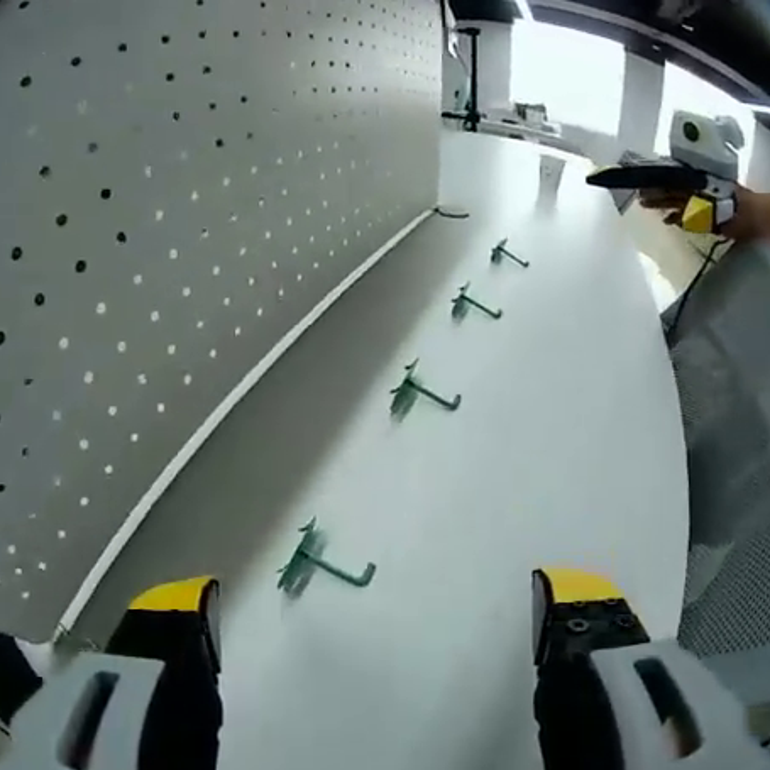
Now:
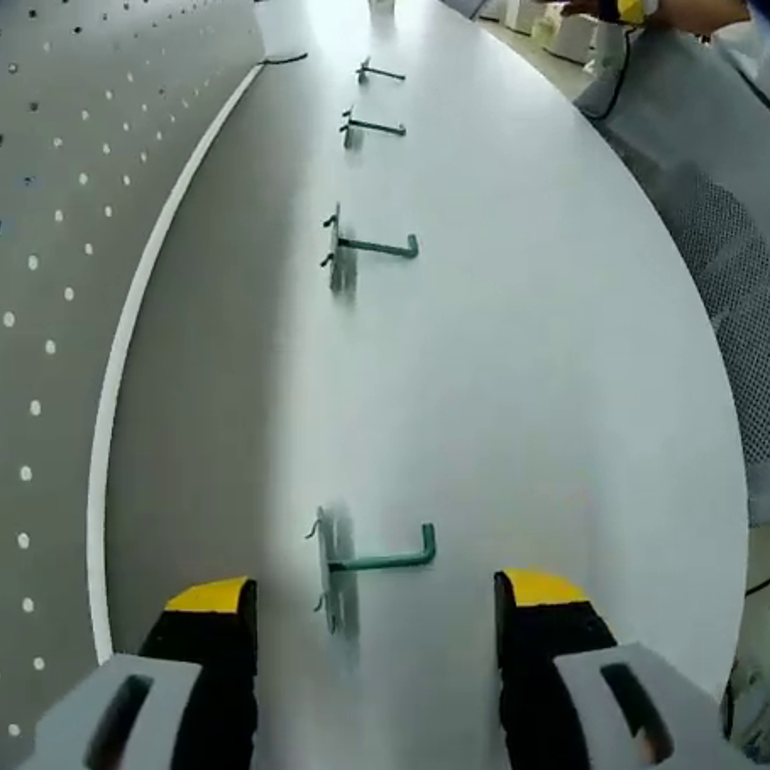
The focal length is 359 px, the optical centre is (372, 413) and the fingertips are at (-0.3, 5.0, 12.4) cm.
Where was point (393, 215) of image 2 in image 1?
[458, 378]
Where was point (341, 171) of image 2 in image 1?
[438, 335]
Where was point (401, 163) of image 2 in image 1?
[487, 340]
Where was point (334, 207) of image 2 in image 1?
[414, 359]
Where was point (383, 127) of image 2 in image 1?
[484, 308]
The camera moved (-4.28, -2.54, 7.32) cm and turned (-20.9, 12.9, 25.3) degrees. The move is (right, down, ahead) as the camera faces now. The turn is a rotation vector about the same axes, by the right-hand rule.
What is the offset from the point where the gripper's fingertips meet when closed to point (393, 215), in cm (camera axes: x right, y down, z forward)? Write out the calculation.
Same point in image 1: (458, 378)
Lens distortion: significant, but it mostly cancels in the depth
With the camera's turn undone = (458, 378) rotated by (20.9, -12.9, -25.3) degrees = (326, 221)
Disparity in x = 326 - 393 = -67 px
Pixels from centre = 326 - 372 = -46 px
Depth = (focal length * move right - pixels from centre * move ahead) / disparity = (359 * (-4.28) - (-46) * 7.32) / (-67) = (-1536.52 - (-336.72)) / (-67) = -1199.8 / (-67) = 17.9 cm
Right of the camera ~ 1.1 cm
Down from the camera ~ -11.0 cm
Offset = (right, down, depth) - fingertips = (1.1, -11.0, 17.9) - (-0.3, 5.0, 12.4) = (1.4, -16.0, 5.5) cm
Would the fingertips close on that exact spot? no
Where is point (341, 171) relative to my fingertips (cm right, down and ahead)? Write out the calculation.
Same point in image 1: (438, 335)
Lens distortion: too large to triangulate
Estimated depth ~ 18.4 cm
Right of the camera ~ -2.0 cm
Down from the camera ~ -14.8 cm
Offset = (right, down, depth) - fingertips = (-2.0, -14.8, 18.4) - (-0.3, 5.0, 12.4) = (-1.7, -19.8, 6.0) cm
Would the fingertips close on that exact spot? no
